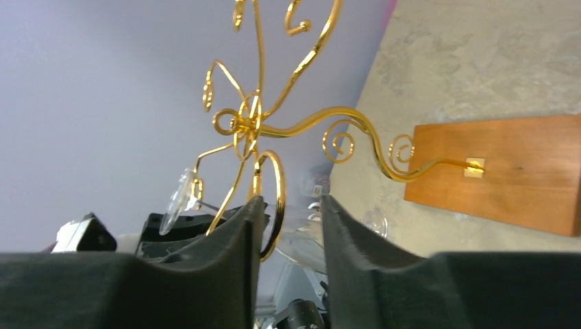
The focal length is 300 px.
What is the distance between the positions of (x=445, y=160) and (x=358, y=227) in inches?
13.96

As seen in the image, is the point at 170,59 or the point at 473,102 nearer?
the point at 473,102

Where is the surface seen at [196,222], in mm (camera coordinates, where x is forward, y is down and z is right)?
(300, 53, -101)

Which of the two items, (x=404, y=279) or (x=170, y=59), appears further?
(x=170, y=59)

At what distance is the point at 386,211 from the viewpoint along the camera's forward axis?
528 mm

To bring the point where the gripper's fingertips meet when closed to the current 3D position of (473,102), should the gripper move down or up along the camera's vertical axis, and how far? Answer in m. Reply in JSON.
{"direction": "up", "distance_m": 0.108}

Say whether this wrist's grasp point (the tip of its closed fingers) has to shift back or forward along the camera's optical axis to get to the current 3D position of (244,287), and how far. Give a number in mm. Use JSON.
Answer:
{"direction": "back", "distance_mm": 77}

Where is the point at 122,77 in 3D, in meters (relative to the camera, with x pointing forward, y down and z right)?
(0.507, -0.159, -0.298)

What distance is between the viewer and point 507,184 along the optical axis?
0.34 m

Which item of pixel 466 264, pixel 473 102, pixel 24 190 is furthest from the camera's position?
pixel 24 190

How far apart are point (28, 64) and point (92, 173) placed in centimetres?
20.0

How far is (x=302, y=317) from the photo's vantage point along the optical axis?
1.603 ft

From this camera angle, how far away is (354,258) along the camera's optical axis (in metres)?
0.07

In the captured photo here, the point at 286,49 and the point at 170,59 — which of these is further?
the point at 286,49

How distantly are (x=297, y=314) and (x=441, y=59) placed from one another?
47.3 centimetres

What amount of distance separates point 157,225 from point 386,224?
377 mm

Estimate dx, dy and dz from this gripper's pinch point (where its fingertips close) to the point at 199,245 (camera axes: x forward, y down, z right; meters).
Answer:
(-0.065, 0.007, -0.026)

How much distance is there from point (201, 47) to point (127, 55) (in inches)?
4.82

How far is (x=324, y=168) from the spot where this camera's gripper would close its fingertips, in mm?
577

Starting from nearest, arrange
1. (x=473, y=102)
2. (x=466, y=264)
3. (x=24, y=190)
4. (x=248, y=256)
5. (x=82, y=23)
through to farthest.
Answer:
(x=466, y=264) → (x=248, y=256) → (x=473, y=102) → (x=82, y=23) → (x=24, y=190)

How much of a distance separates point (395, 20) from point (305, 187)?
0.40 meters

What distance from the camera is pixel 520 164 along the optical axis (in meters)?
0.33

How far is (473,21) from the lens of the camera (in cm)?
42.4

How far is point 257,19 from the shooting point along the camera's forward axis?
0.53 meters

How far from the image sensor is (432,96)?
0.47 metres

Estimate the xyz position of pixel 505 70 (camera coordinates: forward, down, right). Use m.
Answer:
(0.374, -0.125, 0.267)

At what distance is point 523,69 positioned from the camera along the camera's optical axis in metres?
0.36
